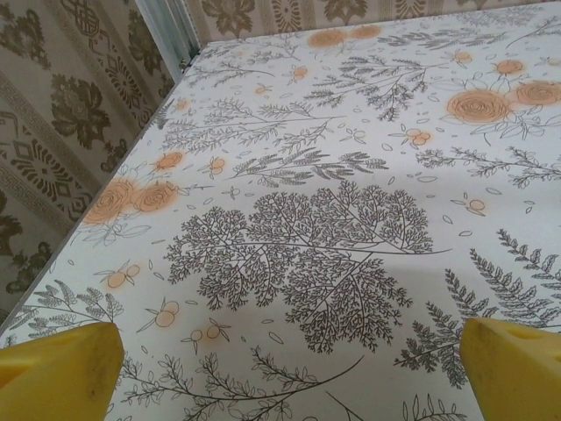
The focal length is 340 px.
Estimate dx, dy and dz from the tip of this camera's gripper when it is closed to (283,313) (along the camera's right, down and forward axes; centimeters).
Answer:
(-0.2, 1.7, 7.9)

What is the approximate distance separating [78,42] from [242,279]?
0.976ft

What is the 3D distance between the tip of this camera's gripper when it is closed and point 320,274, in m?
0.091

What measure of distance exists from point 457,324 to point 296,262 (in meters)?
0.083

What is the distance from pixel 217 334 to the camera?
0.566ft

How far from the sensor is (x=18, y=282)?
27.7 cm

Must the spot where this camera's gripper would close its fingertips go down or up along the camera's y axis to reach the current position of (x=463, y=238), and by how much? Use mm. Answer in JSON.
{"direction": "up", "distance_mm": 20}

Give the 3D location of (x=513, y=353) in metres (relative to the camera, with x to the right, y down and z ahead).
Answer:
(0.050, 0.031, 0.073)

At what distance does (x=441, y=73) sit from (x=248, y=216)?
19.8cm

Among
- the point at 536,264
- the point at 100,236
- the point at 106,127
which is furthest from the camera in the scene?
the point at 106,127

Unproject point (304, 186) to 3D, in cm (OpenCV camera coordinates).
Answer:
(1.4, -1.6, 22.6)

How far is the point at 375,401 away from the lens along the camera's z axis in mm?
140

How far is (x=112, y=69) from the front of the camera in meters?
0.366

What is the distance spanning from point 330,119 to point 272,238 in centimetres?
11.5

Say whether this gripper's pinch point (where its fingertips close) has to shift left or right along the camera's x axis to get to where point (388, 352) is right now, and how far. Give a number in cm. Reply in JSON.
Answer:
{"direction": "right", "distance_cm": 4.5}

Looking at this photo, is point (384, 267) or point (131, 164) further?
point (131, 164)

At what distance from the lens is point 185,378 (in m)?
0.162

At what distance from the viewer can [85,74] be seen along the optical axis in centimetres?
33.4

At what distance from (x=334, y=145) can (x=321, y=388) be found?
0.161 m

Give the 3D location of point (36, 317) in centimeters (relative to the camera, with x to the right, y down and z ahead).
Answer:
(-14.9, 6.4, 20.3)

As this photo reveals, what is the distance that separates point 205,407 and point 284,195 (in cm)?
12.8

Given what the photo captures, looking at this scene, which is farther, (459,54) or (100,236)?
(459,54)

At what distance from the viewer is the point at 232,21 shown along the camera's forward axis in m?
0.430

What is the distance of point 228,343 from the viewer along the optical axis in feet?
0.554

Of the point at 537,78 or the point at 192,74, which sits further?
the point at 192,74

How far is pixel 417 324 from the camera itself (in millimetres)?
156

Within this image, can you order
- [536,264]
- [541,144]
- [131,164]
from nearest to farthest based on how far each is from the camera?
[536,264] < [541,144] < [131,164]
